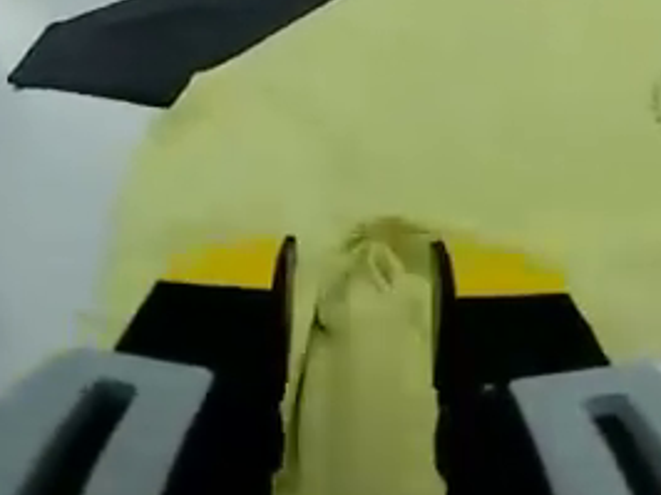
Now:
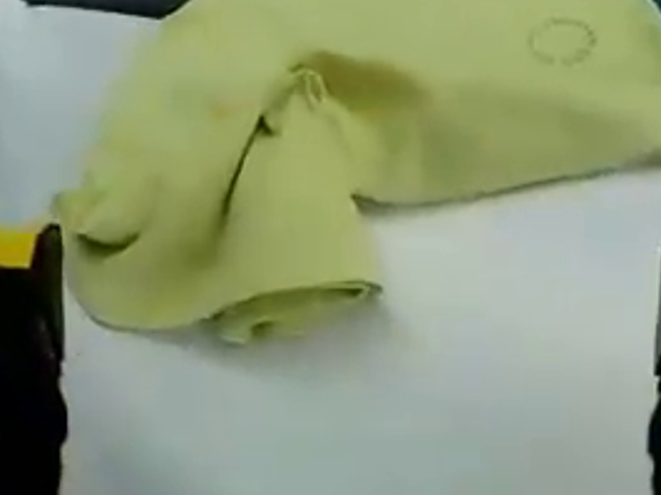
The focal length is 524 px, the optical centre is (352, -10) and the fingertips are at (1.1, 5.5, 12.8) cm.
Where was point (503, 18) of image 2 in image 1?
[607, 72]
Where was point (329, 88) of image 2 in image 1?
[401, 256]
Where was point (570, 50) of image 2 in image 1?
out of view
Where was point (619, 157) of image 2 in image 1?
out of view
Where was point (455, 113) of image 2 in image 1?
[579, 250]
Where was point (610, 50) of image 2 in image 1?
out of view
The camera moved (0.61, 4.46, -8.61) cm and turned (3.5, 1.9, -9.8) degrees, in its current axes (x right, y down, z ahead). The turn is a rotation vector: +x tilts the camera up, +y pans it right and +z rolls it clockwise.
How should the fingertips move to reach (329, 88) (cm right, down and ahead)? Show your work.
Same point in image 1: (401, 256)
Lens distortion: too large to triangulate
Depth ≈ 21.9 cm
Right of the camera = (x - centre x) * depth / focal length = (329 - 352) * 21.9 / 524 = -1.0 cm
Down from the camera = (y - centre y) * depth / focal length = (88 - (-10)) * 21.9 / 524 = 4.1 cm
Offset = (right, down, depth) - fingertips = (-1.0, 4.1, 21.9) - (1.1, 5.5, 12.8) = (-2.1, -1.4, 9.1) cm
Between the fingers? no
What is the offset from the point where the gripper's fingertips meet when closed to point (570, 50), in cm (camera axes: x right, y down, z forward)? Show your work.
Same point in image 1: out of view, so can't triangulate
Depth ≈ 23.1 cm
Right of the camera ≈ 10.3 cm
Down from the camera ≈ 2.9 cm
Offset = (right, down, depth) - fingertips = (10.3, 2.9, 23.1) - (1.1, 5.5, 12.8) = (9.2, -2.6, 10.3) cm
Between the fingers? no
